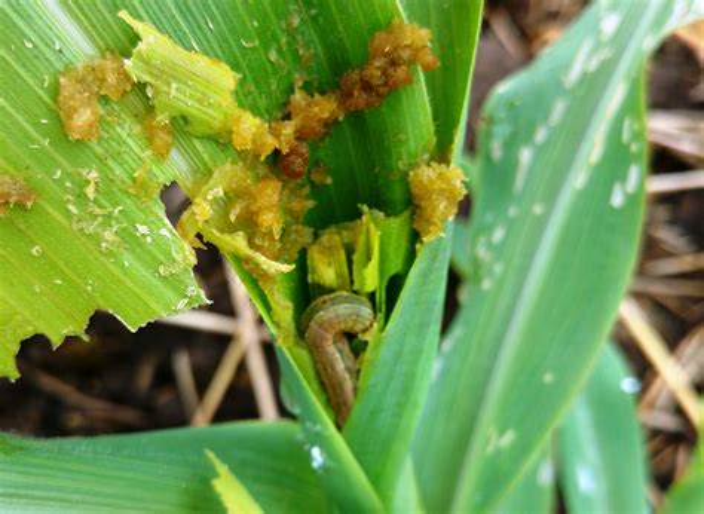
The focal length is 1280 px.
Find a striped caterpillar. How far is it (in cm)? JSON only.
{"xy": [336, 343], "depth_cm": 21.7}
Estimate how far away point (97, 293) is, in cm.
20.4
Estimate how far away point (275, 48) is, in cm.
19.9
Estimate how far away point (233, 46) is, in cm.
19.7
